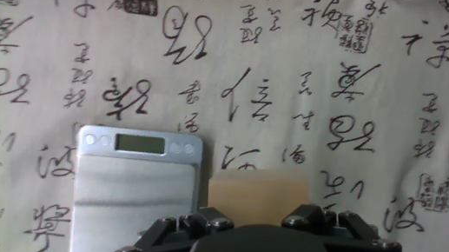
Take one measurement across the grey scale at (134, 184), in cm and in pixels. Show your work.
Actual size ≈ 10.5 cm
Edge pixels: (73, 193), (198, 201)
Size in the image = √((198 − 73)² + (201 − 193)²) = 125 px
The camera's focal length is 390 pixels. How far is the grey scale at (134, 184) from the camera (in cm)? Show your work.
Distance from the camera = focal length × actual size / size in the image = 390 × 10.5 / 125 = 32.8 cm
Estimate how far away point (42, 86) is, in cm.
34.6
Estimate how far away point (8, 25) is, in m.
0.347
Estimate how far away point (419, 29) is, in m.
0.328
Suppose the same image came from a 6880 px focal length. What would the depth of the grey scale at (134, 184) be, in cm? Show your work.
Distance from the camera = focal length × actual size / size in the image = 6880 × 10.5 / 125 = 577.9 cm
